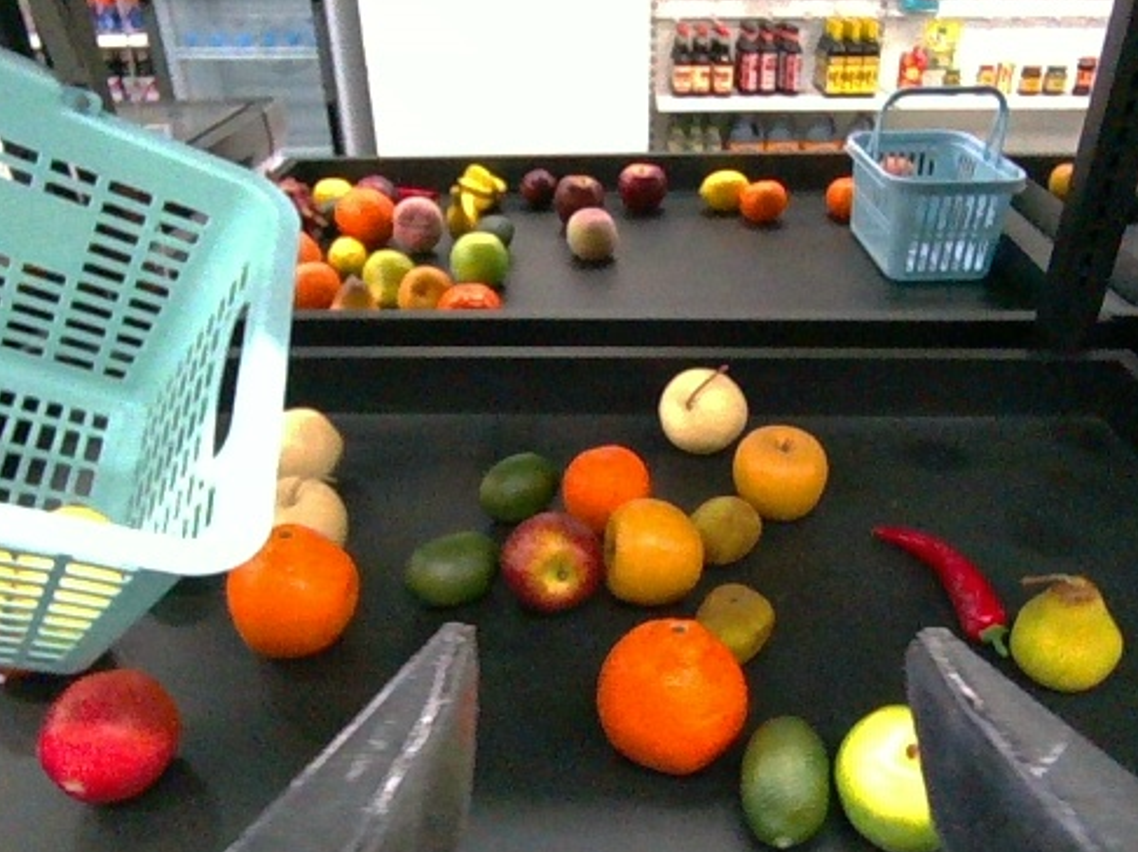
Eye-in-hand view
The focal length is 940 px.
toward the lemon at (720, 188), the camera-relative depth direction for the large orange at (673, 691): farther
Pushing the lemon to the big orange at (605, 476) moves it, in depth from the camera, closer
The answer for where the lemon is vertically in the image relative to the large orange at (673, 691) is up.
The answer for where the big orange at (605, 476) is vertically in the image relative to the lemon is down.
